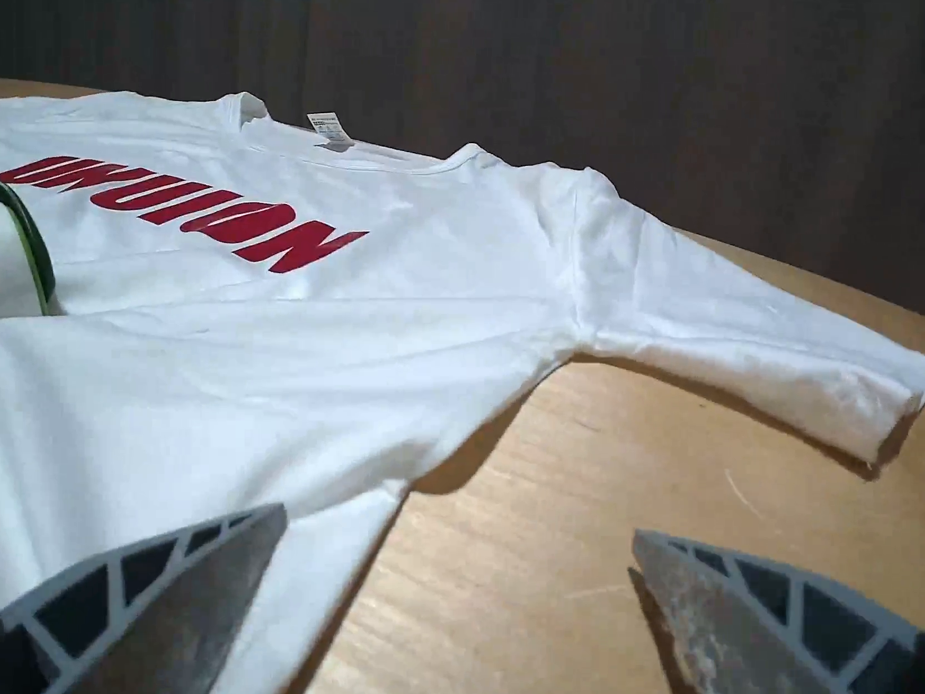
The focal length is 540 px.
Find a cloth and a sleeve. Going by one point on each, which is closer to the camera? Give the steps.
Cloth: pixel (296, 318), depth ≈ 18.9 cm
Sleeve: pixel (661, 302), depth ≈ 24.6 cm
Comparison: 18.9 < 24.6
Closer to the camera: cloth
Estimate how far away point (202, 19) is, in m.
1.039
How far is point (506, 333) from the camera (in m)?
0.201
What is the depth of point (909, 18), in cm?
60.4
